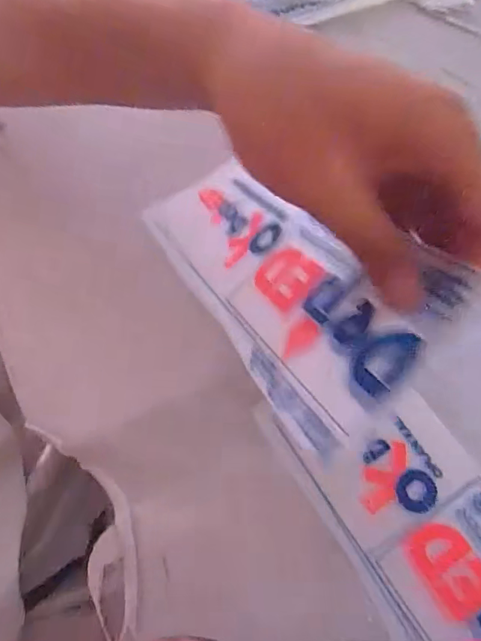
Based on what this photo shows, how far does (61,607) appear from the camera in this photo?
0.334 meters

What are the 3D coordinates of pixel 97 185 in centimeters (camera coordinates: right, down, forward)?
(-11.0, -10.3, 36.1)

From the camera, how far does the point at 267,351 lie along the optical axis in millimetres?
252

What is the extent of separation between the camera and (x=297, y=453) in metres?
0.283

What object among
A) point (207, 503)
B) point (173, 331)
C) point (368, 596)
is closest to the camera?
point (368, 596)

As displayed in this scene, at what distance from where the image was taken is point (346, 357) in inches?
8.55

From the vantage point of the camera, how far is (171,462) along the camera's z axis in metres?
0.284

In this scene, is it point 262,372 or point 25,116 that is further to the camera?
point 25,116

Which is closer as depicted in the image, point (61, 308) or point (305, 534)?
point (305, 534)

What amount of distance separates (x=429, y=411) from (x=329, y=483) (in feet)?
0.264

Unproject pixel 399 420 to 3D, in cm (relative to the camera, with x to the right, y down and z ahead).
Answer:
(10.0, 6.3, 29.0)

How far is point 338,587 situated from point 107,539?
13.2 centimetres

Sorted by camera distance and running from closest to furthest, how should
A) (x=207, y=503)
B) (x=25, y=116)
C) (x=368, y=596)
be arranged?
(x=368, y=596), (x=207, y=503), (x=25, y=116)

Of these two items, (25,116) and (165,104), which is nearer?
(165,104)

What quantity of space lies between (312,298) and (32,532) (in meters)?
0.285

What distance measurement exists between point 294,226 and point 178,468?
0.165 metres

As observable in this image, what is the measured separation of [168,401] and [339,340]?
0.417 feet

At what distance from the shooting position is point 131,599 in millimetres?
248

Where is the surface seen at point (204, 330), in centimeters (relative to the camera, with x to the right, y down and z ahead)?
(-2.4, 0.7, 30.9)

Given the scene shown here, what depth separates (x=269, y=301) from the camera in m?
0.268

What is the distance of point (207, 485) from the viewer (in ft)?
0.912

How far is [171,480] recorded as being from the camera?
0.279 metres

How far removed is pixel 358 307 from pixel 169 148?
20.8 cm
